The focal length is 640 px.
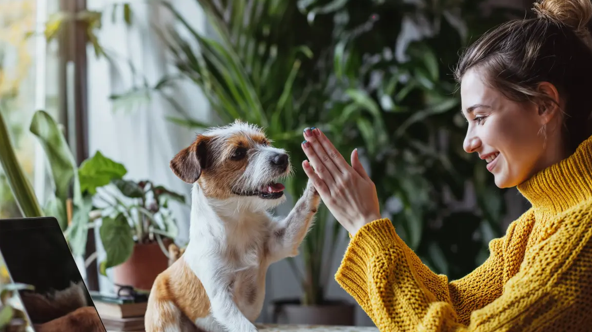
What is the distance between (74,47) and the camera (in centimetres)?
238

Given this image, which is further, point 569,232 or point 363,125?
point 363,125

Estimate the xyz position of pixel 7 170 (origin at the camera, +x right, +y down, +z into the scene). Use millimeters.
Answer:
(-638, 9, 1427)

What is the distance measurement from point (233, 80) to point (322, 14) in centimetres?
43

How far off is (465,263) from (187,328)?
143 centimetres

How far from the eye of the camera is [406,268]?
0.98 meters

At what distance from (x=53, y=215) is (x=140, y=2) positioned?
3.21ft

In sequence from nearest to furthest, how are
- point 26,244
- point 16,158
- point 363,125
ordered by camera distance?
point 26,244
point 16,158
point 363,125

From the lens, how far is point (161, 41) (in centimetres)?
253

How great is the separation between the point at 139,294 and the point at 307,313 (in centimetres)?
98

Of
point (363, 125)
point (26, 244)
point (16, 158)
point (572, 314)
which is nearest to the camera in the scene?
point (572, 314)

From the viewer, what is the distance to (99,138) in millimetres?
2371

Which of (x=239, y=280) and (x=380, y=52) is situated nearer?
(x=239, y=280)

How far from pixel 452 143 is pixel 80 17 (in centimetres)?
145

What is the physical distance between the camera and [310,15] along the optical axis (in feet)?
7.87

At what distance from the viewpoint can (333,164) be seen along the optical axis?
3.56 ft

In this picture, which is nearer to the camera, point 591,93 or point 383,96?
point 591,93

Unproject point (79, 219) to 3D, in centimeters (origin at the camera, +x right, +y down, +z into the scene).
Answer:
(-60, 15, 178)

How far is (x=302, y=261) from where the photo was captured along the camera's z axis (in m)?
2.91

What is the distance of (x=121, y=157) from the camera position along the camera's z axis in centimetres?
238

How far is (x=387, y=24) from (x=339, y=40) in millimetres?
195

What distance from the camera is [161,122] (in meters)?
2.52

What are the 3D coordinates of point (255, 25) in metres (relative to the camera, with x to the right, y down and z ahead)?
(-0.15, -0.53, 2.42)
